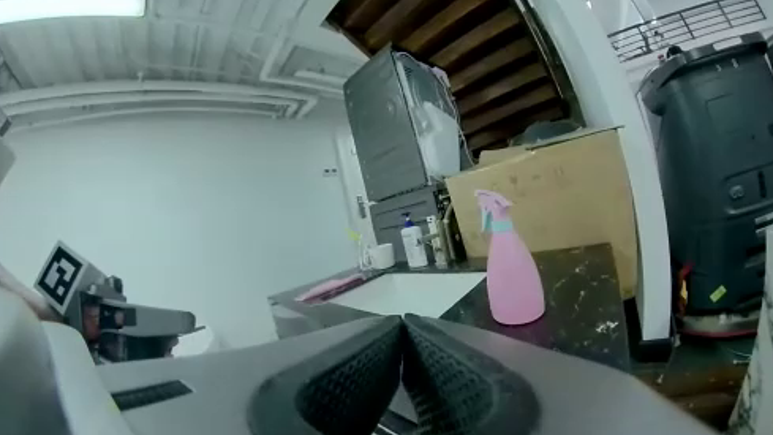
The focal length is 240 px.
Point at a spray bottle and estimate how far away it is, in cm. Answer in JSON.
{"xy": [516, 283], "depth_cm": 31.1}
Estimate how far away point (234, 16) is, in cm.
141.6
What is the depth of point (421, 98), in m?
1.272
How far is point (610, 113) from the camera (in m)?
0.598
